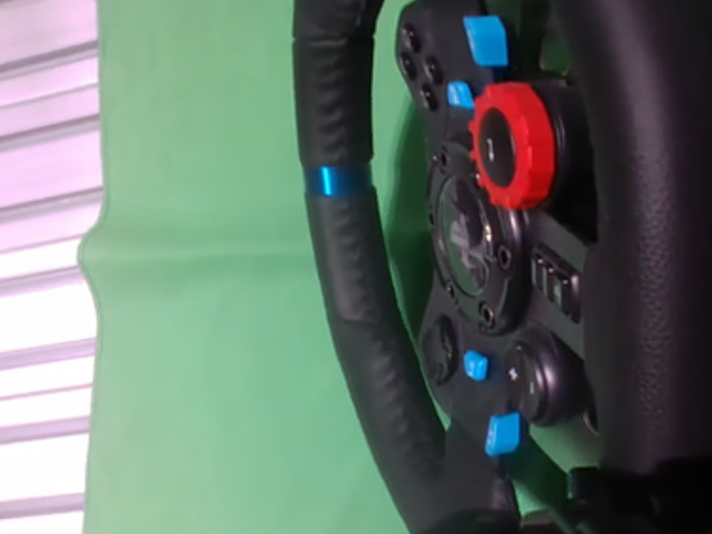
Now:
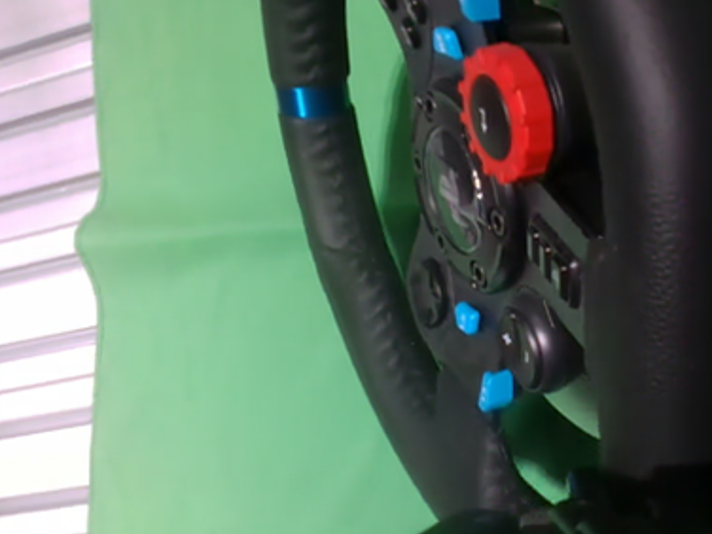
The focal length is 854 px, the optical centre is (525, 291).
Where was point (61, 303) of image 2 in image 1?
[62, 314]
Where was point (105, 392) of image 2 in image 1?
[102, 403]
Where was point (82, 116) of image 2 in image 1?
[87, 131]
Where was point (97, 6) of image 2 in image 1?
[105, 25]
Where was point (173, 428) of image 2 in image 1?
[169, 440]
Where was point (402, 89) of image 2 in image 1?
[411, 123]
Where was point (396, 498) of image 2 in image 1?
[386, 515]
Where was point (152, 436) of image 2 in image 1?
[149, 447]
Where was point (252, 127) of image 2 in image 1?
[256, 152]
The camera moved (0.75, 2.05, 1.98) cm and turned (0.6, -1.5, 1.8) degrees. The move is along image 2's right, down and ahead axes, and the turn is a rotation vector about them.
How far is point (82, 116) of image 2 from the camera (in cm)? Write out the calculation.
Match in image 1: (87, 131)
Lens distortion: small
Corrected for the turn = (87, 131) rotated by (-0.6, 1.5, -1.8) degrees = (111, 156)
Shift in y = 156 − 116 = 40 px
Pixels from centre = 156 − 291 = -135 px
Depth = (focal length × move down − pixels from centre × move ahead) ÷ shift = (854 × 2.05 − (-135) × 1.98) ÷ 40 = (1750.7 − (-267.3)) ÷ 40 = 2018 ÷ 40 = 50.5 cm
